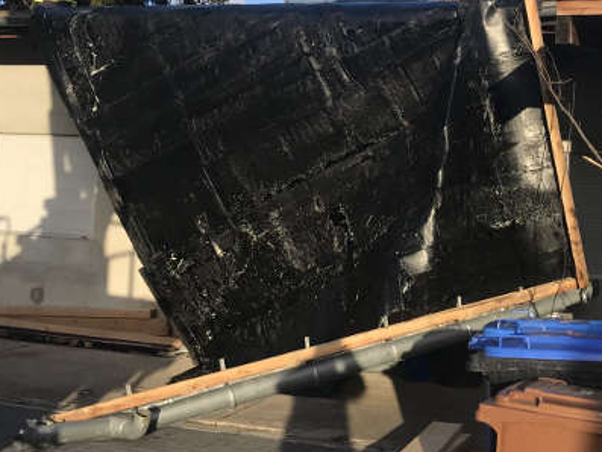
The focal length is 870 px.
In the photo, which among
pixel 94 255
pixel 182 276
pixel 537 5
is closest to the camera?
pixel 537 5

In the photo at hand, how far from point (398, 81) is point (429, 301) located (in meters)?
1.64

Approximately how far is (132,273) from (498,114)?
517 centimetres

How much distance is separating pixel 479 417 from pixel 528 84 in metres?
3.38

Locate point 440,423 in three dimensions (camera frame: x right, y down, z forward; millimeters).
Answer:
(923, 1297, 5819)

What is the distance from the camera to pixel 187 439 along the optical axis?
671cm

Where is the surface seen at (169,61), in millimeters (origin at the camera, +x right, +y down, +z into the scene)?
(-1095, -1375, 7348)

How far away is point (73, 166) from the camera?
33.2ft

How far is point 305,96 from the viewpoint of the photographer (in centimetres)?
675

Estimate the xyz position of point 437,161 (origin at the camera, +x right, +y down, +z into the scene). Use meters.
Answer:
(1.00, -0.47, 6.30)

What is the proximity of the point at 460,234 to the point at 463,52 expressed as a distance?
1.33 meters

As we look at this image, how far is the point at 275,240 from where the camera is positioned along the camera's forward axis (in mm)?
6927

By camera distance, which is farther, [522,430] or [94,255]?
[94,255]

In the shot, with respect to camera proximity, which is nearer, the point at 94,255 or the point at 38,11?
the point at 38,11

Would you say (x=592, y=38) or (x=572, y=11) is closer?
(x=572, y=11)

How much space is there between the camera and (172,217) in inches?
290

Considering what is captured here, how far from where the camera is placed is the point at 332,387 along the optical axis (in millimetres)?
7916

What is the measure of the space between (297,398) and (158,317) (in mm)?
2463

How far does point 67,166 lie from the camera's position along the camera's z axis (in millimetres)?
10160

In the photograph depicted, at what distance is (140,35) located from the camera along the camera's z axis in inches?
295

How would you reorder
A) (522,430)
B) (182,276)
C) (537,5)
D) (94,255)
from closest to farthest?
(522,430) < (537,5) < (182,276) < (94,255)

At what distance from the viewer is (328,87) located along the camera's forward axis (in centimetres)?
666

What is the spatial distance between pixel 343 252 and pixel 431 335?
1.17 m
